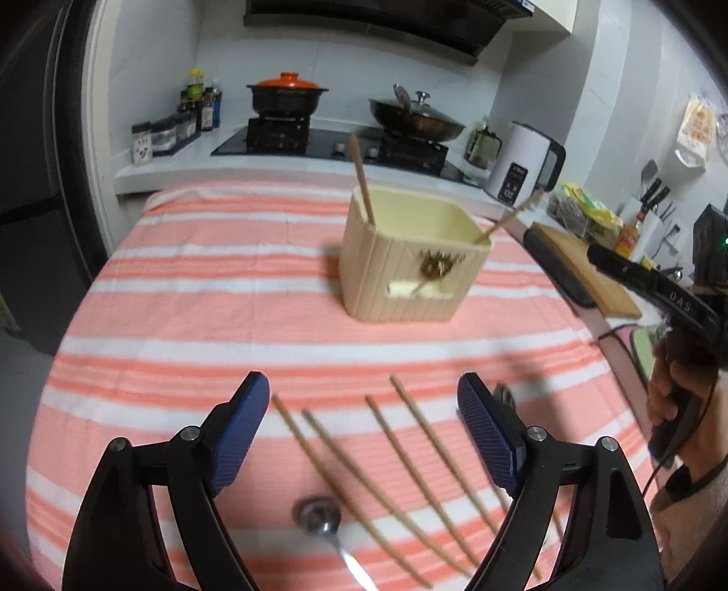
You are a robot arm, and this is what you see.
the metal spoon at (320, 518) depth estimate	0.163 metres
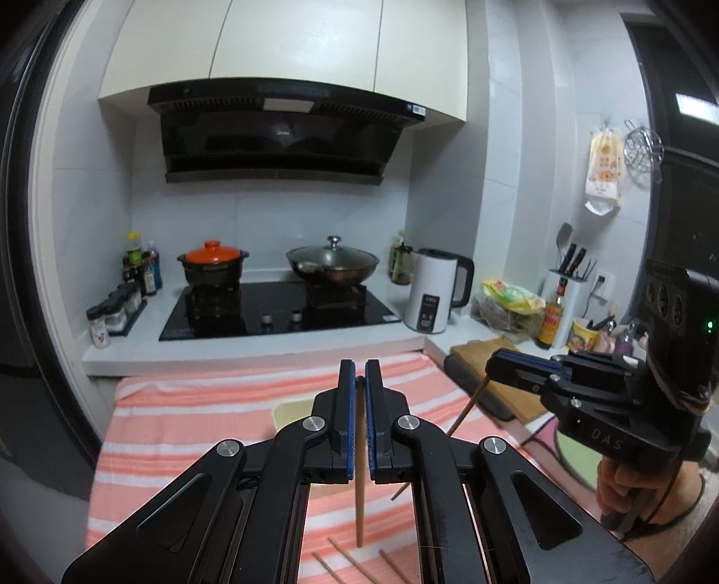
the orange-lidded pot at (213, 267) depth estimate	0.756 metres
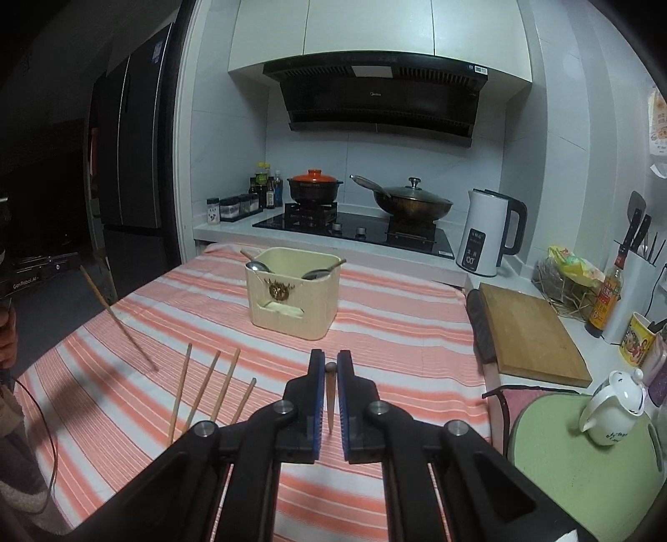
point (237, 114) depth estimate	0.973 metres
